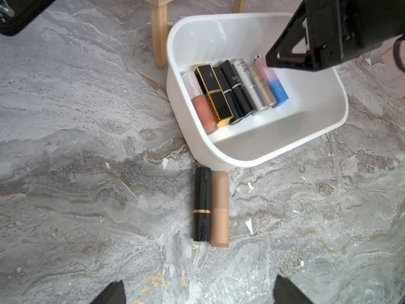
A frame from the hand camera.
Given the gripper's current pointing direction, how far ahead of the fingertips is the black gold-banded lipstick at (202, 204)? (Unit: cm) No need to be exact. 12 cm.
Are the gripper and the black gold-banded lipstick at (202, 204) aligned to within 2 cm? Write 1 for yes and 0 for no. 0
